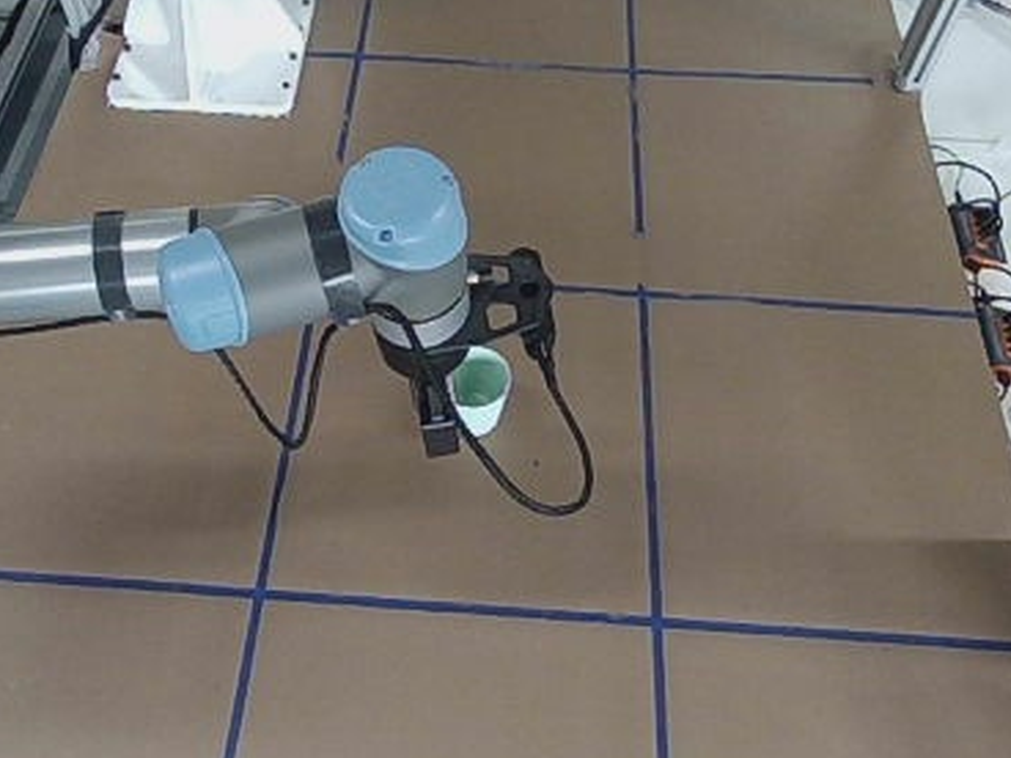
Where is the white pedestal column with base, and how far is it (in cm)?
(210, 31), 138.3 cm
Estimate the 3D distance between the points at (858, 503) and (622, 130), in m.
0.587
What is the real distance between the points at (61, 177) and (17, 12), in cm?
152.2
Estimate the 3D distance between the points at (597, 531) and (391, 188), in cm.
57.4
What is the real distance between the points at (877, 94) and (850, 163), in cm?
14.5
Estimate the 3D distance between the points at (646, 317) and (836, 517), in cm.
31.0
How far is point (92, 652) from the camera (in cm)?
98.8
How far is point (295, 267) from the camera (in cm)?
62.0
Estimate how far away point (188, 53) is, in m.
1.381
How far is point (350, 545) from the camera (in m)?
1.054
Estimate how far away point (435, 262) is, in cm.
62.6
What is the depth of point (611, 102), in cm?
143.4
